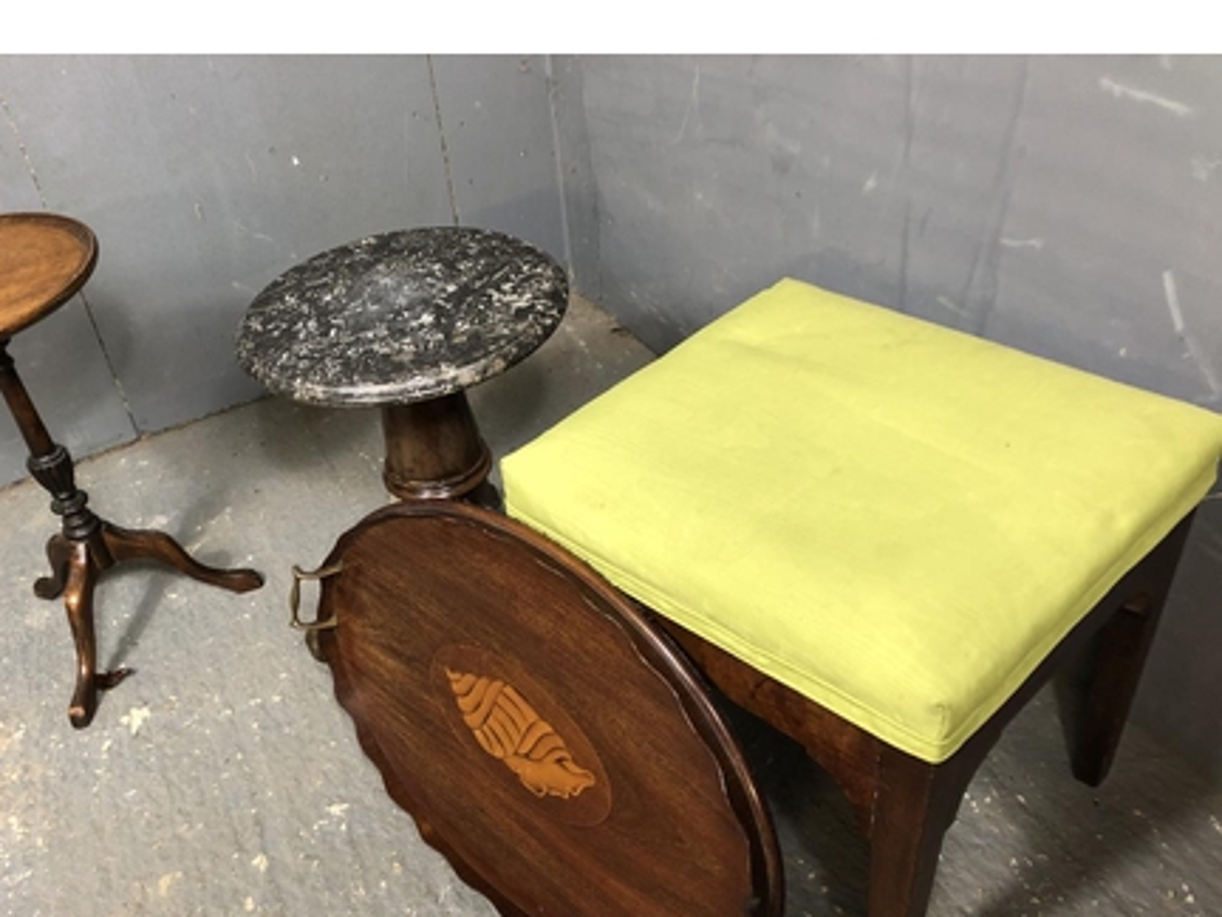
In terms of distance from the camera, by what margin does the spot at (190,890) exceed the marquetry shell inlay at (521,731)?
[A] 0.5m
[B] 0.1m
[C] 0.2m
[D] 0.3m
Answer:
[D] 0.3m
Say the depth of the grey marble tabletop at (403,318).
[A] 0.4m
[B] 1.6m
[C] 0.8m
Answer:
[B] 1.6m
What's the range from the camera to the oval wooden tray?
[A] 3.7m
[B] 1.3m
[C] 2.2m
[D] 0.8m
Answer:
[B] 1.3m
